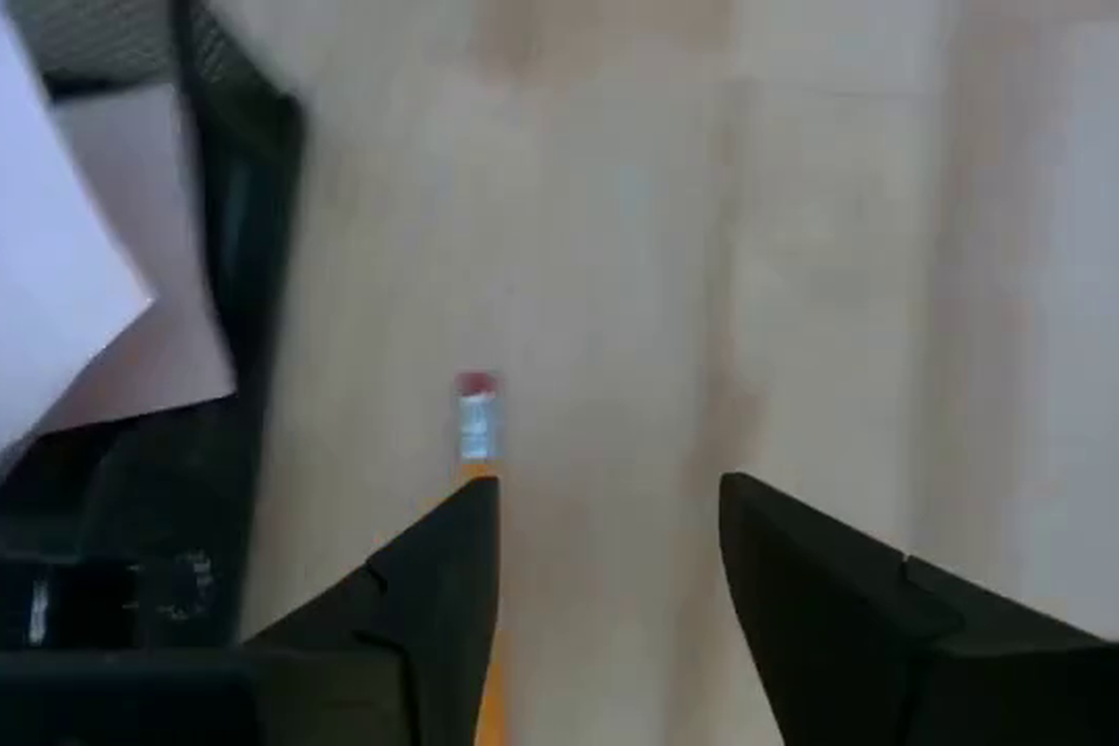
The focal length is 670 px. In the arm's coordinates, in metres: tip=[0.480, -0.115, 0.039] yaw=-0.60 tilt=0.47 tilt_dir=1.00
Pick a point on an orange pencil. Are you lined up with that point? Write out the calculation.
Orange pencil: at (475, 448)
Spot straight below the gripper: (591, 488)
Offset right in the image ≈ -0.026 m
Offset up in the image ≈ 0.009 m
Image right, in the arm's axes = (cos(yaw), sin(yaw)) = (cos(-0.60), sin(-0.60)) = (0.825, -0.565)
Image up, in the arm's axes = (-sin(yaw), cos(yaw)) = (0.565, 0.825)
Move = offset right · image right + offset up · image up = -0.026 · (0.825, -0.565) + 0.009 · (0.565, 0.825) = (-0.016, 0.022) m
Goal = tip + move = (0.480, -0.115) + (-0.016, 0.022) = (0.464, -0.093) m
Length of the move = √((-0.016)² + 0.022²) = 0.027 m
Lined up (within 0.02 m)? 0.027 ≥ 0.02, so no
